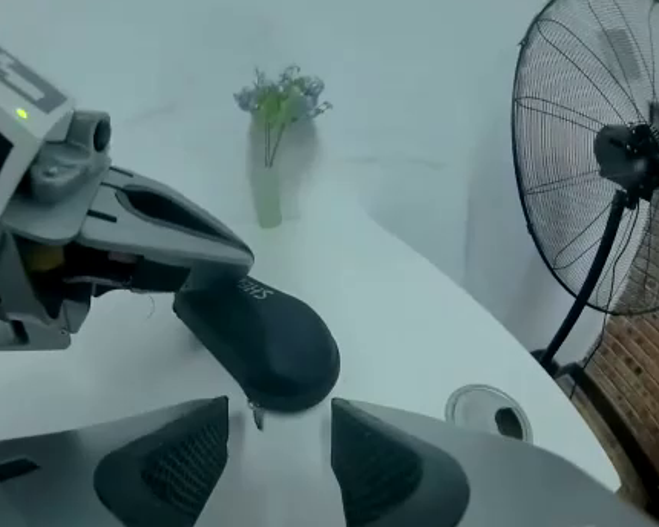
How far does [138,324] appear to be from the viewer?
195 mm

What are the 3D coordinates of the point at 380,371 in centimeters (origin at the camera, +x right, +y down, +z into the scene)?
(4.2, 8.3, 17.0)

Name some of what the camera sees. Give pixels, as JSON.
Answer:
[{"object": "black glasses case", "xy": [267, 337]}]

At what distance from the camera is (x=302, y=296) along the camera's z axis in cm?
26.2

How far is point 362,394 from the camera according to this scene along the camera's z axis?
0.15 meters

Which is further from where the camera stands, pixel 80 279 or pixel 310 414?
pixel 310 414

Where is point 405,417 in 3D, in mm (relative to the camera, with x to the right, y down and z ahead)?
(34, 62, 84)

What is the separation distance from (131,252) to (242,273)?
6.7 cm

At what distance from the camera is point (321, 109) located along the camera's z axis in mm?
400

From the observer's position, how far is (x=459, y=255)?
69.0 centimetres

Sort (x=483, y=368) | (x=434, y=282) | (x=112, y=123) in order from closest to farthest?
(x=483, y=368), (x=434, y=282), (x=112, y=123)

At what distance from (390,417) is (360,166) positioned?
536 millimetres

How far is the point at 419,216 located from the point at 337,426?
1.976ft

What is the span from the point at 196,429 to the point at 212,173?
0.53 m

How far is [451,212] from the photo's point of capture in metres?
0.63

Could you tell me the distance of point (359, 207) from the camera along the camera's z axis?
574mm

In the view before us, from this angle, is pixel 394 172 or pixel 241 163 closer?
pixel 241 163

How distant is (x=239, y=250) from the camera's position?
13.4 cm
